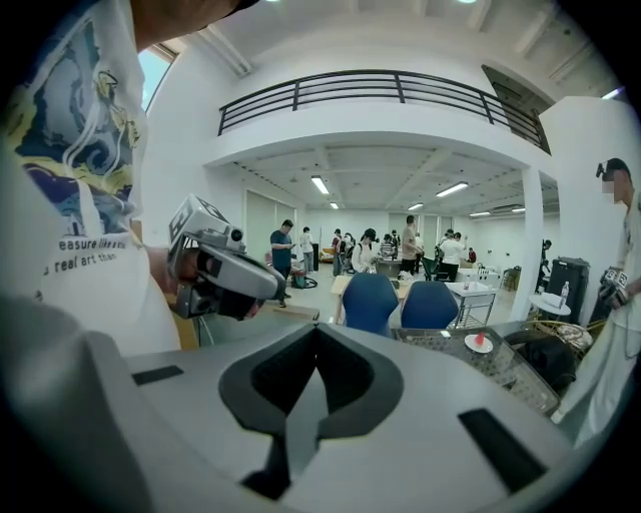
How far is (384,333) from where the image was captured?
1.068 metres

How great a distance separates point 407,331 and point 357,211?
498.8cm

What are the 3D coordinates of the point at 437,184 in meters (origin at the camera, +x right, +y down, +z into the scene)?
(3.160, -1.786, 3.253)

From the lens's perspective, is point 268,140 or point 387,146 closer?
point 268,140

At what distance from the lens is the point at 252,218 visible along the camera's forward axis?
12.011 feet

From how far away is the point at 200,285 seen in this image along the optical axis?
0.161 m

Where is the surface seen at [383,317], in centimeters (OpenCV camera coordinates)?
(53.0, 55.0, 114.5)

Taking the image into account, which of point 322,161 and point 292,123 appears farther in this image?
point 322,161

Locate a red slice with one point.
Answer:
[479,341]

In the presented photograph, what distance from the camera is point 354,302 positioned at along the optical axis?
1206mm

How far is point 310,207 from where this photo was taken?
5624 millimetres

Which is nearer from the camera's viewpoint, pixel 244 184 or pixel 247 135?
pixel 247 135

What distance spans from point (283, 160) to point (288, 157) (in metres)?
0.190

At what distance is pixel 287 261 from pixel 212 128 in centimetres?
293.3

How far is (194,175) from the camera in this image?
1929mm

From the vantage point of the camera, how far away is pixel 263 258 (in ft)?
14.135

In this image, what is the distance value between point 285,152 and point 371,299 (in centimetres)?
273.8

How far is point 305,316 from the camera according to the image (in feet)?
7.515
